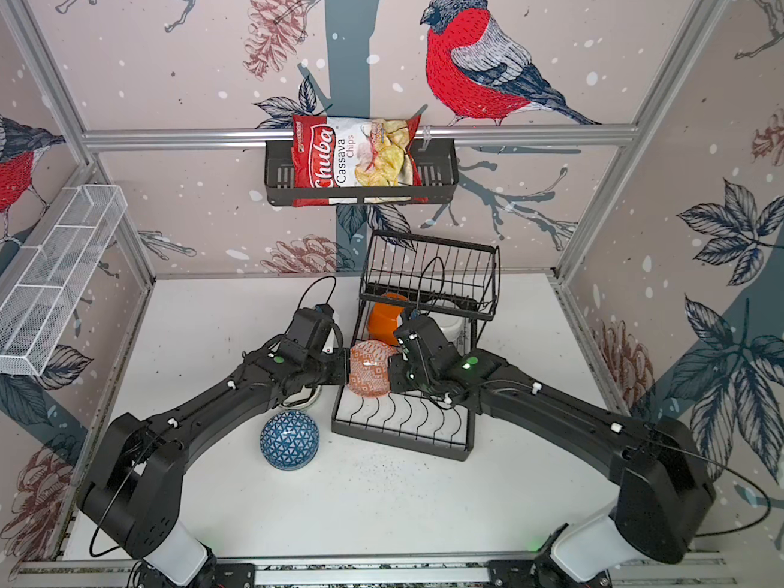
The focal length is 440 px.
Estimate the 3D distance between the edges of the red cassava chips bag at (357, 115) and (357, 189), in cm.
14.3
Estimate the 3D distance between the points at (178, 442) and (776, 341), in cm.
86.7
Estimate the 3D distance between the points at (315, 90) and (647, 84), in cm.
67.4
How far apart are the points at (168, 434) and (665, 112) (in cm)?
109.4
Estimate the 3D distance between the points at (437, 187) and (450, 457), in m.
0.565
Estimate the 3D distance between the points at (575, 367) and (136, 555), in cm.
100.1
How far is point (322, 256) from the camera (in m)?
1.237
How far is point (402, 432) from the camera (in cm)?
91.0
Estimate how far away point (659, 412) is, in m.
0.918
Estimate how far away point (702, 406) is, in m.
0.802
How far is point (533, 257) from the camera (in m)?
1.210
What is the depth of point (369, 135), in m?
0.867
